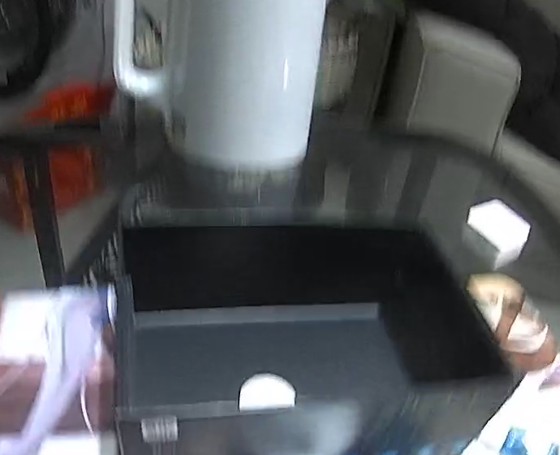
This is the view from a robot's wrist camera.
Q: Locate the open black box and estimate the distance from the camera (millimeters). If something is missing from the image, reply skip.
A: (291, 326), 293 millimeters
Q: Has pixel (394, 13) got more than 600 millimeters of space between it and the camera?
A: yes
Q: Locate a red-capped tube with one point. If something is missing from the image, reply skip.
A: skip
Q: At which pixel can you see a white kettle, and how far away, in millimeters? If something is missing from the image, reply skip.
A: (247, 41), 407 millimeters
